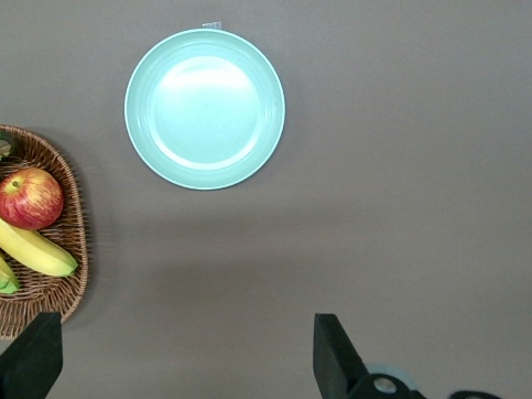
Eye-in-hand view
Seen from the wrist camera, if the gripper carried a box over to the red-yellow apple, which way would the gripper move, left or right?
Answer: left
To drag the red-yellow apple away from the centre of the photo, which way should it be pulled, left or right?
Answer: left
